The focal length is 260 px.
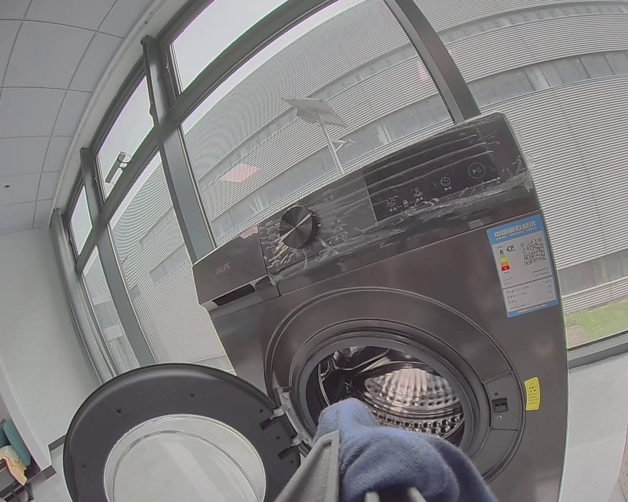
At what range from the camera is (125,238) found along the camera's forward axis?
220.1 cm

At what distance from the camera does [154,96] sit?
1.557 metres

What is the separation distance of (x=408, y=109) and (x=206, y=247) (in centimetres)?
127.7

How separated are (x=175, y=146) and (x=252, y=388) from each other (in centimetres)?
167.7

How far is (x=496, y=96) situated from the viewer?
77.5cm

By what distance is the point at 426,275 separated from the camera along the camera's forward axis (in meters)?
0.294

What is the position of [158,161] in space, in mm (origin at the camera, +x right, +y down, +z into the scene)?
(-1141, -685, 1759)

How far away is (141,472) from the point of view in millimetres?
287

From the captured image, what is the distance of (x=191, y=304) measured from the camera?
173.2cm

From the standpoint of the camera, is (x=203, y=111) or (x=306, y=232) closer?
(x=306, y=232)

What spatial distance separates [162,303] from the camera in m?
1.963

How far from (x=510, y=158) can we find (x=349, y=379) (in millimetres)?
682

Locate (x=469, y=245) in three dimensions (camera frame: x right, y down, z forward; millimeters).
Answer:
(176, -11, 265)

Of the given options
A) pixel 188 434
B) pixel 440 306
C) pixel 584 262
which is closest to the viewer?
pixel 440 306

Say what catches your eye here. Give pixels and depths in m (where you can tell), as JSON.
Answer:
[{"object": "drum", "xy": [394, 398], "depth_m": 0.626}, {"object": "blue shirt", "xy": [424, 487]}]

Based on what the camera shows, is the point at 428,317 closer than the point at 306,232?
Yes

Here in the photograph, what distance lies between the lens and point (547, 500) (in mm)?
197

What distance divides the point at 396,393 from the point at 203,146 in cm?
169.6
